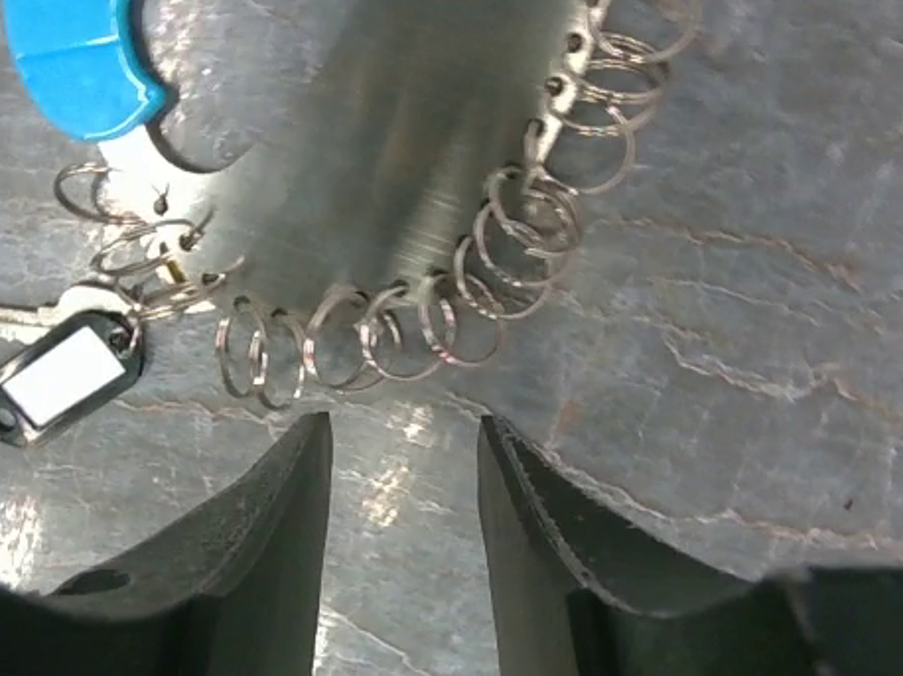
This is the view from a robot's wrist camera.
With respect to the silver key near (12, 322), does a leftward slide of the gripper in the camera image move it away from it or toward it?
Toward it

If this photo were rotated a quarter turn clockwise, which part would the silver key near (12, 322) end up in, bottom or top?
Top

